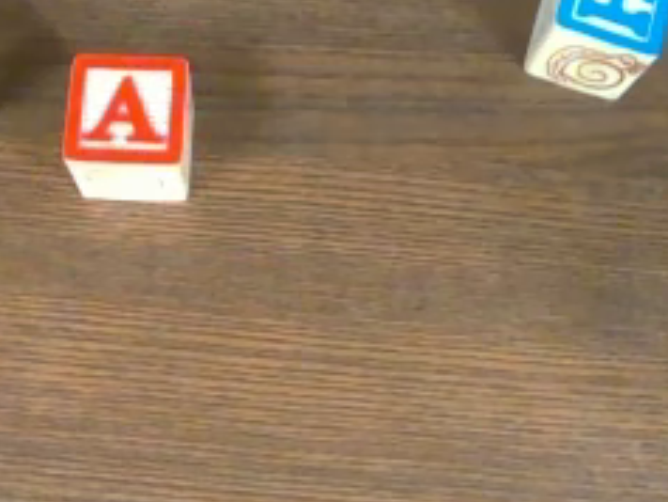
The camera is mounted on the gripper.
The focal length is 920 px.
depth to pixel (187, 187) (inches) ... 9.9
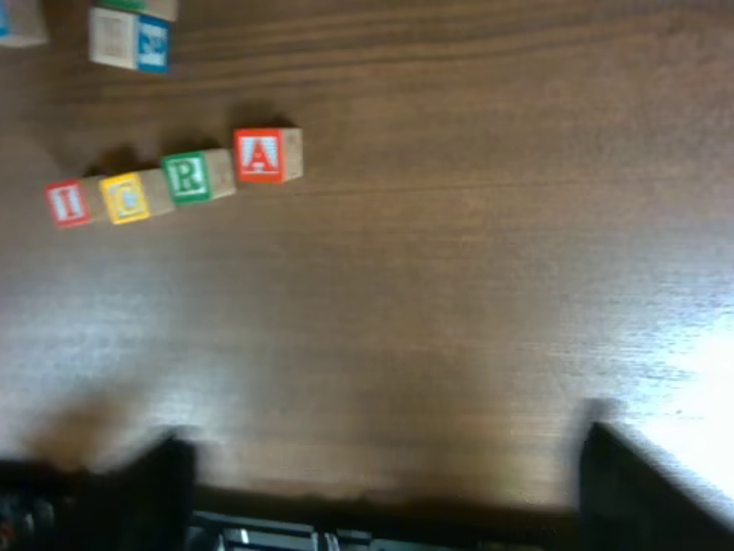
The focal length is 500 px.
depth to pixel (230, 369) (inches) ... 15.0
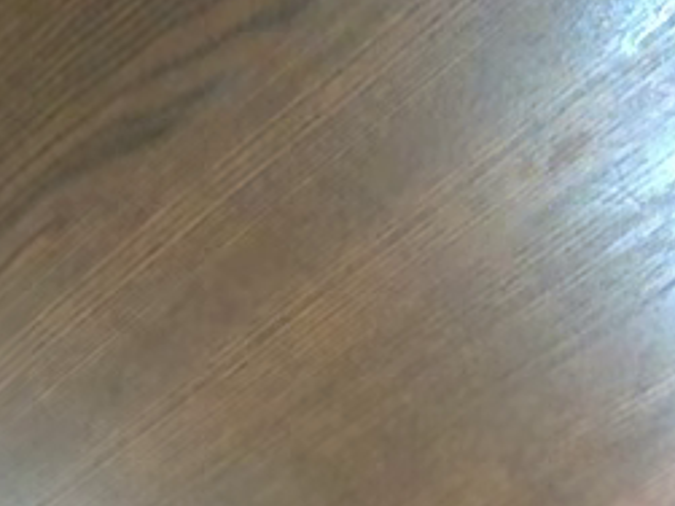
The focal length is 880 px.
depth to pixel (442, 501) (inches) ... 13.2
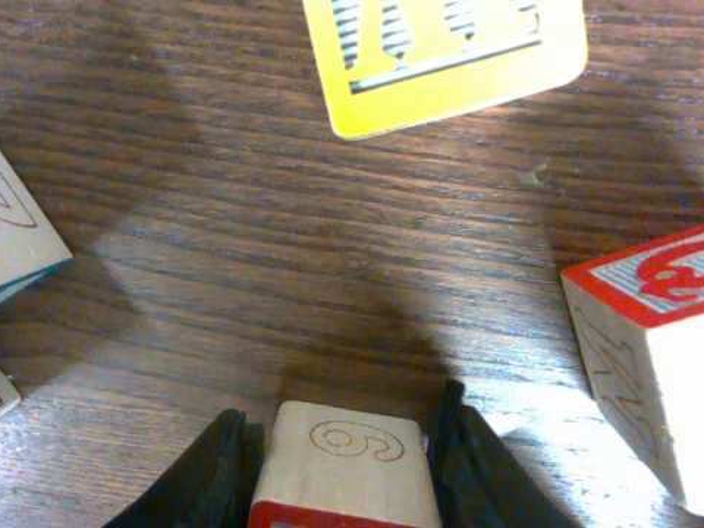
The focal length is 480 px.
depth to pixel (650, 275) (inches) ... 3.0
